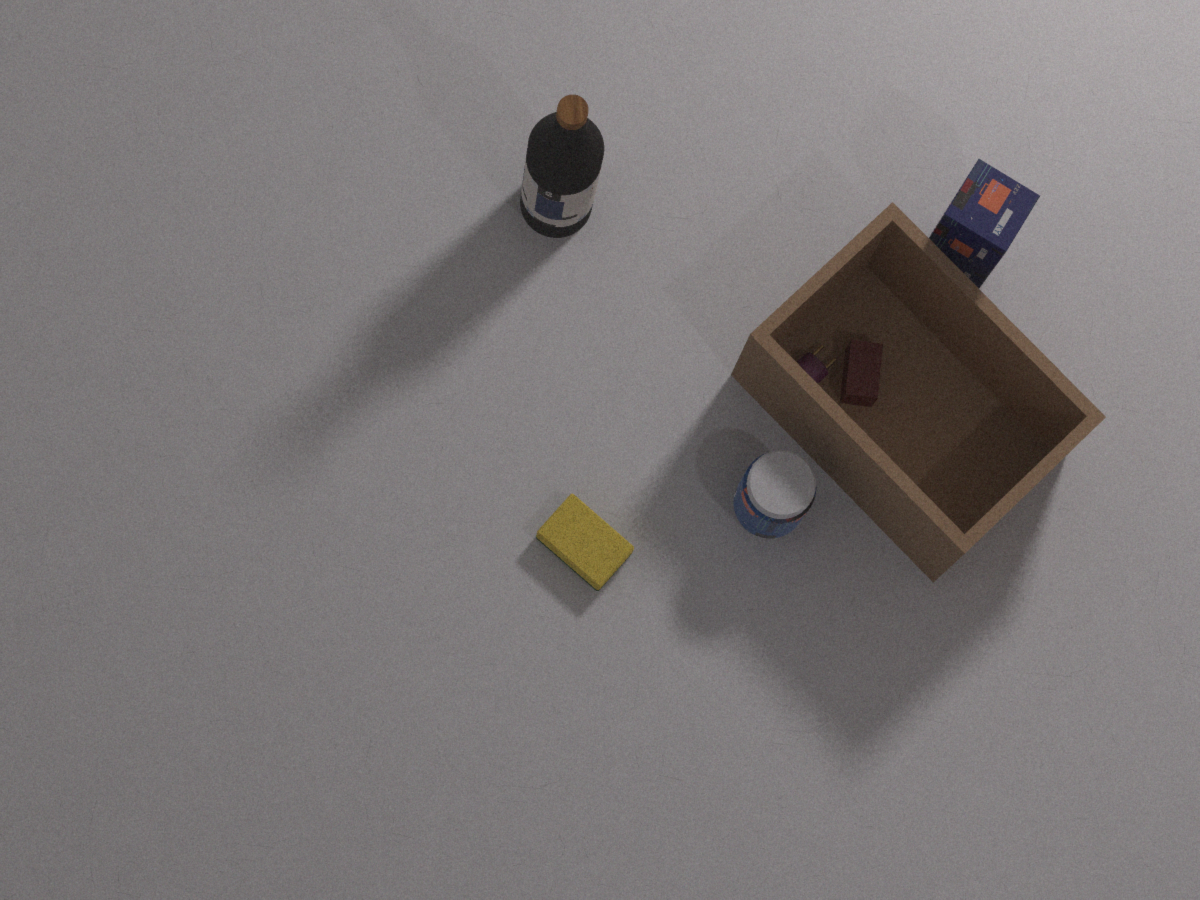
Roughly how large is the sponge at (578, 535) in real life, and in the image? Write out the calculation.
Physical size ≈ 8.5 cm
Edge pixels: (553, 514), (616, 569)
Size in pixels = √((616 - 553)² + (569 - 514)²) = 84 px
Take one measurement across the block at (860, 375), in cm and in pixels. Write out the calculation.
Physical size ≈ 6.7 cm
Edge pixels: (858, 405), (864, 341)
Size in pixels = √((864 - 858)² + (405 - 341)²) = 64 px
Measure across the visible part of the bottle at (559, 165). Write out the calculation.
Physical size ≈ 7.4 cm
Edge pixels: (525, 160), (599, 171)
Size in pixels = √((599 - 525)² + (171 - 160)²) = 75 px
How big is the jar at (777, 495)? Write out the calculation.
Physical size ≈ 7.2 cm
Edge pixels: (745, 474), (805, 514)
Size in pixels = √((805 - 745)² + (514 - 474)²) = 72 px
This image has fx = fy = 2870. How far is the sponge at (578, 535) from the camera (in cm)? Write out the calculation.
Distance from the camera = focal length · physical size / size in pixels = 2870 · 8.5 / 84 = 290.4 cm
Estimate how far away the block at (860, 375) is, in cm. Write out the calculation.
Distance from the camera = focal length · physical size / size in pixels = 2870 · 6.7 / 64 = 300.5 cm
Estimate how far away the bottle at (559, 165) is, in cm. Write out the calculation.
Distance from the camera = focal length · physical size / size in pixels = 2870 · 7.4 / 75 = 283.2 cm
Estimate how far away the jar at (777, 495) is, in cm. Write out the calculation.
Distance from the camera = focal length · physical size / size in pixels = 2870 · 7.2 / 72 = 287.0 cm
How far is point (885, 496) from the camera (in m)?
2.86
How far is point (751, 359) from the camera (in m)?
2.88
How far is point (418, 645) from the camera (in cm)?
290.0
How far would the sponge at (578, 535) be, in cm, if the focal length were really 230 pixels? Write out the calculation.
Distance from the camera = focal length · physical size / size in pixels = 230 · 8.5 / 84 = 23.3 cm
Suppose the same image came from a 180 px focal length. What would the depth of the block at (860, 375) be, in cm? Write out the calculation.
Distance from the camera = focal length · physical size / size in pixels = 180 · 6.7 / 64 = 18.8 cm
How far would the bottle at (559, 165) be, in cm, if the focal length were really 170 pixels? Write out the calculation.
Distance from the camera = focal length · physical size / size in pixels = 170 · 7.4 / 75 = 16.8 cm
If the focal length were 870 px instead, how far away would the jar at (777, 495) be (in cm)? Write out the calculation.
Distance from the camera = focal length · physical size / size in pixels = 870 · 7.2 / 72 = 87.0 cm
